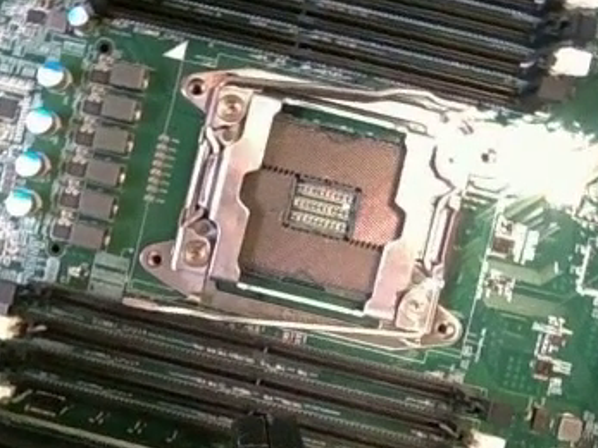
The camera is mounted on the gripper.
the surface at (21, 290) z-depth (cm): 19.2
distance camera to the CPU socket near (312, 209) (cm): 21.6
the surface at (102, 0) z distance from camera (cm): 20.0
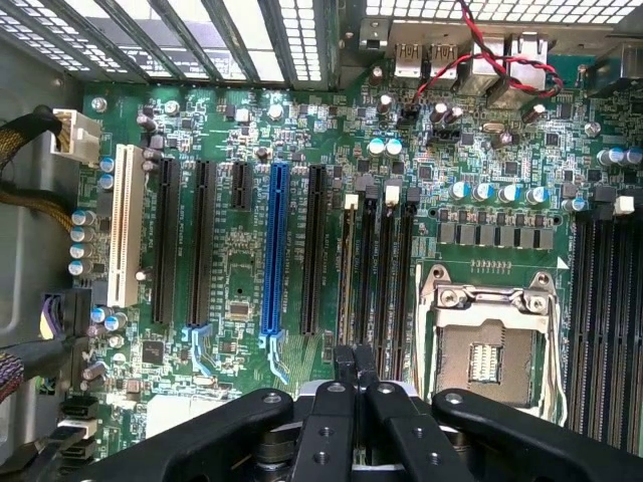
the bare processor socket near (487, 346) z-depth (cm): 21.0
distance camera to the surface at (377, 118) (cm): 21.5
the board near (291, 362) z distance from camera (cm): 21.7
